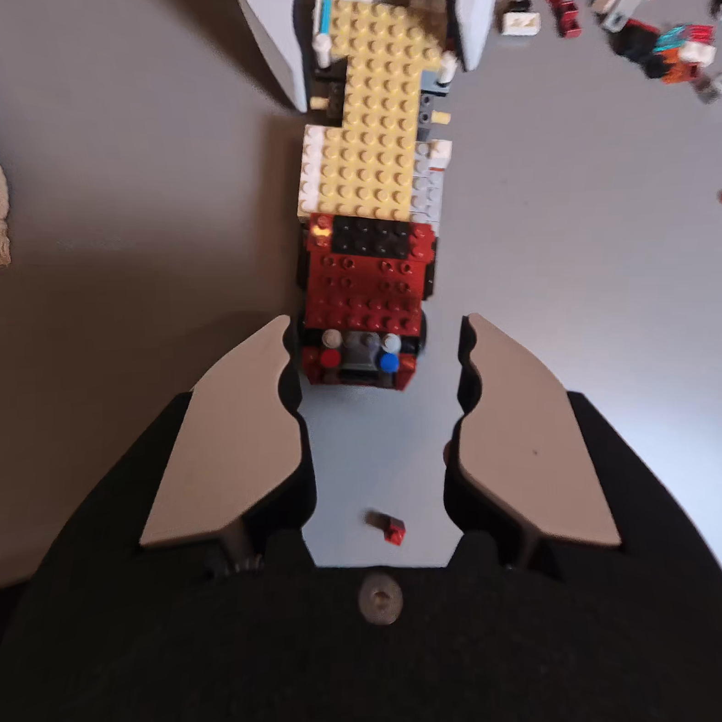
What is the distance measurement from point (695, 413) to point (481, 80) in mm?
203

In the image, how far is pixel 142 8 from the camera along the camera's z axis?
171mm

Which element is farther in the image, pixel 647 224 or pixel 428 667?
pixel 647 224

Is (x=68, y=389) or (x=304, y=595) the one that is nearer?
(x=304, y=595)

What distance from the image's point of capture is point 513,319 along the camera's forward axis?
181mm

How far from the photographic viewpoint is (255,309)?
18.1cm

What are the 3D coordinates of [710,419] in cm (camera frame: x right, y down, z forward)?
(18.3, 2.9, 18.4)

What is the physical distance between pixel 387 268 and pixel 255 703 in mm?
136

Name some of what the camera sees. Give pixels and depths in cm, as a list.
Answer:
- small dark red brick (393, 529): 17.7 cm

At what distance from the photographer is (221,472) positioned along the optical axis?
0.244 ft

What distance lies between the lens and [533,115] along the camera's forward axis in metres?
0.174

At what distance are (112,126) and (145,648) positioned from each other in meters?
0.214

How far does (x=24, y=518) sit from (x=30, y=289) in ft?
0.347

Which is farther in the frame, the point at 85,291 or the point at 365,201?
the point at 85,291

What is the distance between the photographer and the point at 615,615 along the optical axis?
5.2 cm

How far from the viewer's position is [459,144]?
0.576 feet

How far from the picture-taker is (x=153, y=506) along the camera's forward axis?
0.226ft

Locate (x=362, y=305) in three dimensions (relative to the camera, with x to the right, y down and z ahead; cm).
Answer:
(0.1, -2.4, 15.4)
